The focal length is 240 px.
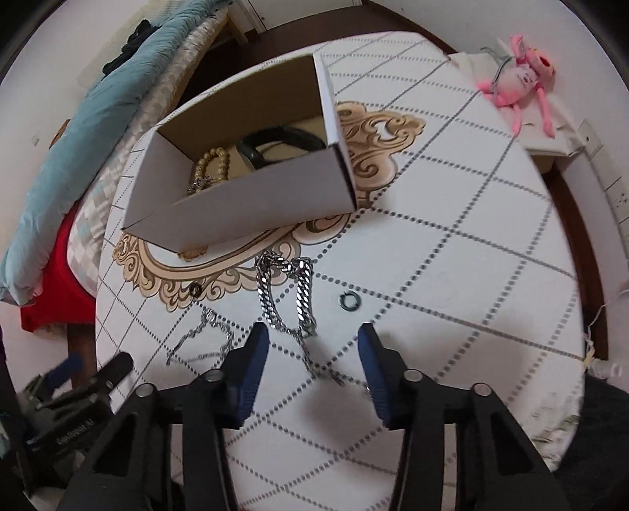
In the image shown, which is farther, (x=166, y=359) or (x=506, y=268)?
(x=166, y=359)

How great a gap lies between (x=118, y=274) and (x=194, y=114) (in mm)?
228

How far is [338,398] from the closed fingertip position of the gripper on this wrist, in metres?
0.053

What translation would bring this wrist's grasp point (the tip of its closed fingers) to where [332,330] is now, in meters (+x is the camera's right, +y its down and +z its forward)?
(0.012, 0.005, 0.025)

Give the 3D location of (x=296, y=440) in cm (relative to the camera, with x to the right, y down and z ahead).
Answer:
(-1.2, 12.4, 14.1)

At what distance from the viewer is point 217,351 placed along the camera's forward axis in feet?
0.580

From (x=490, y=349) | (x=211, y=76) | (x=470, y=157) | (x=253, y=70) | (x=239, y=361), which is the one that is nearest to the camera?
(x=239, y=361)

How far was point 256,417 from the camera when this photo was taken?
0.154 m

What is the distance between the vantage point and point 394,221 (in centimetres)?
15.9

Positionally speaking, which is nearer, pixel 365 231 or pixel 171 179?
pixel 365 231

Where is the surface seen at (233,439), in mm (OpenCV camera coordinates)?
(-65, 141, 154)

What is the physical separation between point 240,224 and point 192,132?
130 mm

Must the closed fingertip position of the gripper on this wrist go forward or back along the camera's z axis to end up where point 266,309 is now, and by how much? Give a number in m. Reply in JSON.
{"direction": "forward", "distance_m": 0.043}

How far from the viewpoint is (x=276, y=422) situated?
14.9 centimetres

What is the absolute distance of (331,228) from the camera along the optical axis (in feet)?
0.564

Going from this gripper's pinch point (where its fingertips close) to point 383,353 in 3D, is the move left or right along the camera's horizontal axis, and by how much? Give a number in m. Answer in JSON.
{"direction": "right", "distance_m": 0.028}

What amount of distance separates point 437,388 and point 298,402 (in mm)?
109

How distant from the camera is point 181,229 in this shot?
0.167 m

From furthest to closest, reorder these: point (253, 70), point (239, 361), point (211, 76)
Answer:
point (211, 76)
point (253, 70)
point (239, 361)

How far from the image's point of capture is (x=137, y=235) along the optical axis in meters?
0.164

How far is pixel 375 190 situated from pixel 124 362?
0.234 m

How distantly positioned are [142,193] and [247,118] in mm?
121

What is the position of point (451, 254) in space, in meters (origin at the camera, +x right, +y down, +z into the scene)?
(0.092, -0.008, 0.141)

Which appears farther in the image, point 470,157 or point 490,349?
point 470,157

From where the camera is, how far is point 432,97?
0.173 m

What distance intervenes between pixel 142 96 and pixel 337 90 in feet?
1.918

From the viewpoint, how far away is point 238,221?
168 millimetres
